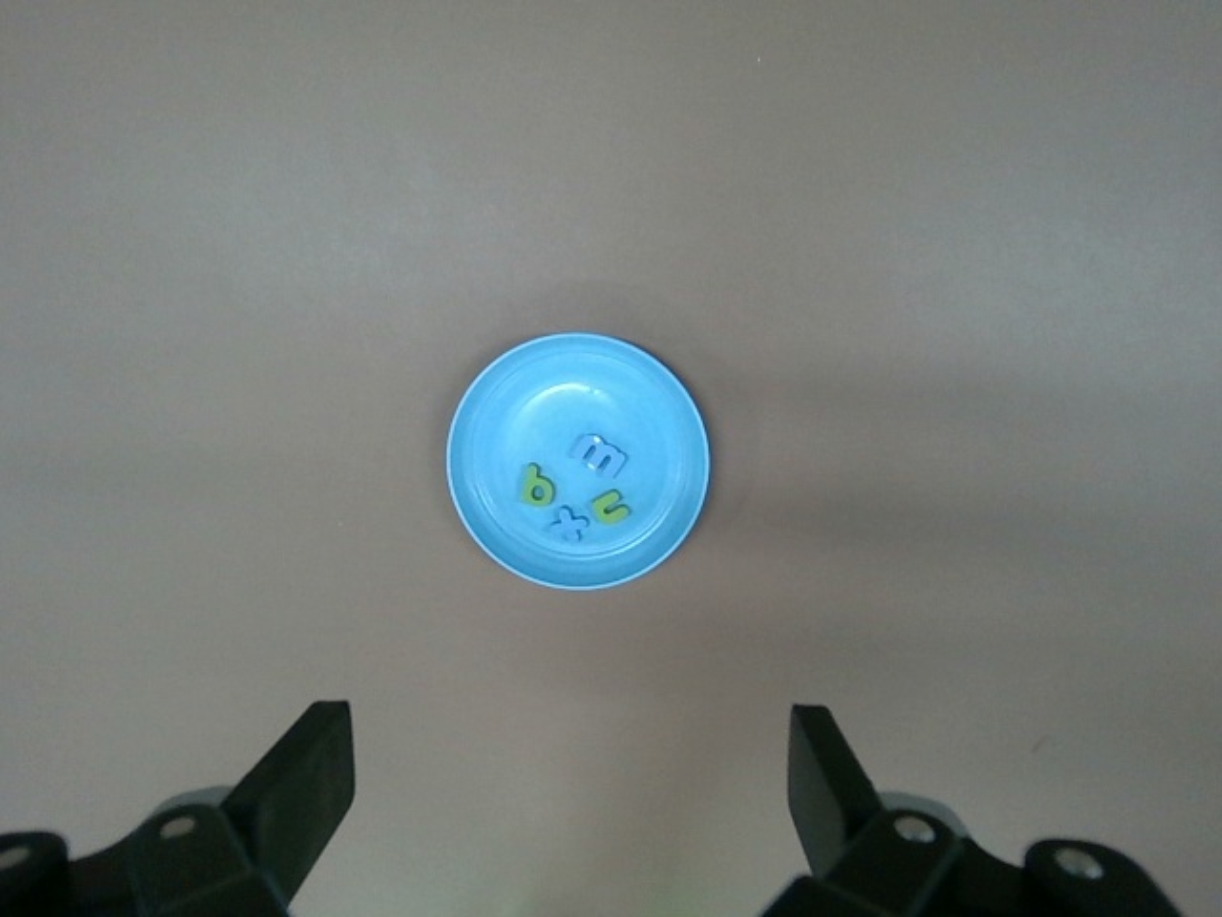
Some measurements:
The blue plate is roughly 199 mm across.
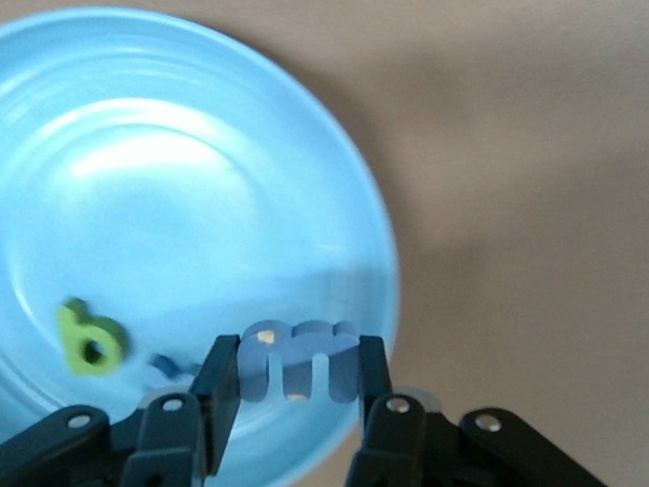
The small green letter is roughly 24 mm across.
